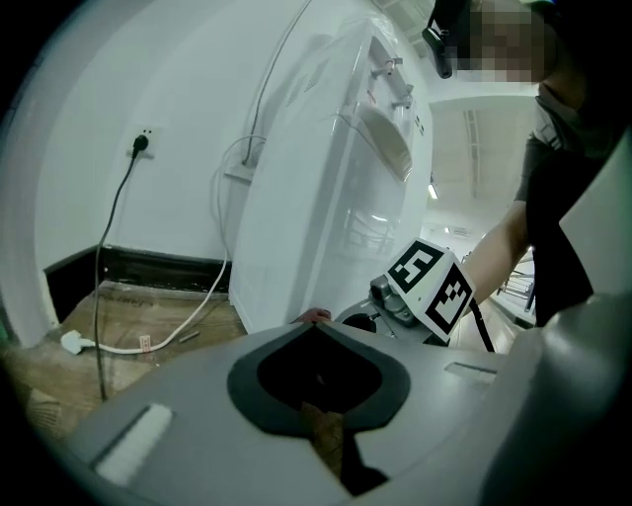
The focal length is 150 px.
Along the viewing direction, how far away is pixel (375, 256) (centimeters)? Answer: Its depth is about 29.5 centimeters.
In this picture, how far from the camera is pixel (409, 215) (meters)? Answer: I'd say 1.063 meters.
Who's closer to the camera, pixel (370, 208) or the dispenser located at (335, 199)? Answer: The nearer one is the dispenser located at (335, 199).
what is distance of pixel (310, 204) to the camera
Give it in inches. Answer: I'd estimate 6.7 inches.
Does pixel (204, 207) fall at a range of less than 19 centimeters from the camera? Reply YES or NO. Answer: NO
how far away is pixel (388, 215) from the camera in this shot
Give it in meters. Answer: Somewhere near 0.296 meters.
